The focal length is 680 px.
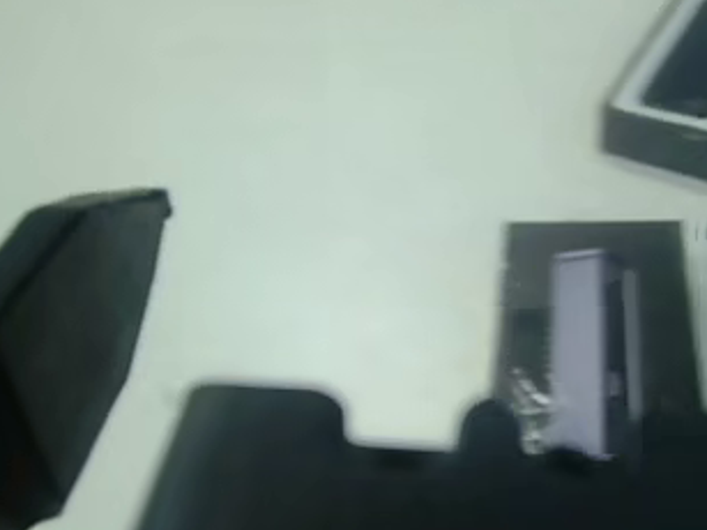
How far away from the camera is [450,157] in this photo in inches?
10.84

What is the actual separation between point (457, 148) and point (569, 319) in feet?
0.38

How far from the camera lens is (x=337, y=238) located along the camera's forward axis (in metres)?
0.27

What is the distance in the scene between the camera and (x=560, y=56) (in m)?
0.30

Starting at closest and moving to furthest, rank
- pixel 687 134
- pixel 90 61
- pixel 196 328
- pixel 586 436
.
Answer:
pixel 586 436 → pixel 687 134 → pixel 196 328 → pixel 90 61

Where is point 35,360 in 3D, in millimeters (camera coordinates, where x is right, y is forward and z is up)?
(-37, 84, -11)

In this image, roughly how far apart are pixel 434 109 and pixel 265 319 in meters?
0.12

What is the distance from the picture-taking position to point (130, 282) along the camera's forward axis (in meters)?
0.11

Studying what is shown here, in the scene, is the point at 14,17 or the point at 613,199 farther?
the point at 14,17

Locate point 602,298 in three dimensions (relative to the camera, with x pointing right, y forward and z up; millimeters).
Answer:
(70, 185, -9)

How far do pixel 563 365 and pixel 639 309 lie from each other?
27 mm

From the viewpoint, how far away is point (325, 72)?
336mm

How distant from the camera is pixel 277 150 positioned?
308mm

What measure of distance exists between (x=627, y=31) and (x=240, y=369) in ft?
0.72

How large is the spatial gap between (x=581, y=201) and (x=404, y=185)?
0.233ft

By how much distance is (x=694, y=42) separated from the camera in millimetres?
246

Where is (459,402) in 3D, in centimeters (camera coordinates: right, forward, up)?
(3.3, 20.8, -4.3)

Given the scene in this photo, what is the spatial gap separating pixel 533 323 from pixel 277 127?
176 millimetres

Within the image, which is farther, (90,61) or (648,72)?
(90,61)

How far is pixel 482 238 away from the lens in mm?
245

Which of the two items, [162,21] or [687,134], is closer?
[687,134]

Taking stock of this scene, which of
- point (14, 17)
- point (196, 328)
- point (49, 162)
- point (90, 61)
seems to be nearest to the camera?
point (196, 328)

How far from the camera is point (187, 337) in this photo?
25.5 centimetres
